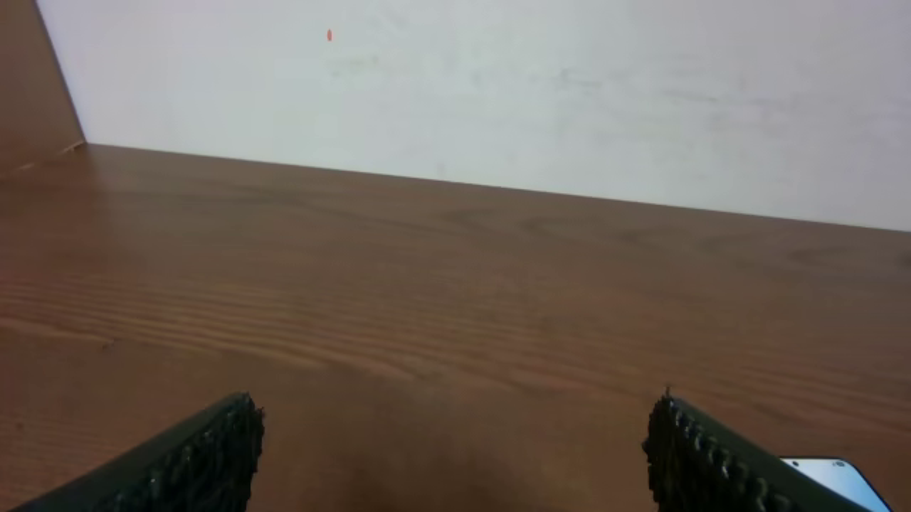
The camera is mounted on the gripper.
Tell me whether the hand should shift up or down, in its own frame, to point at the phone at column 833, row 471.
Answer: In the end effector's frame, pointing straight at the phone at column 833, row 471 requires the gripper to move down.
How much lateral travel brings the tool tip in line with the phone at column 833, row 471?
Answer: For the fingers to line up with the phone at column 833, row 471, the hand should shift 23.0 cm right.
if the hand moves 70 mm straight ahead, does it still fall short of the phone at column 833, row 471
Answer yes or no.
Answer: yes
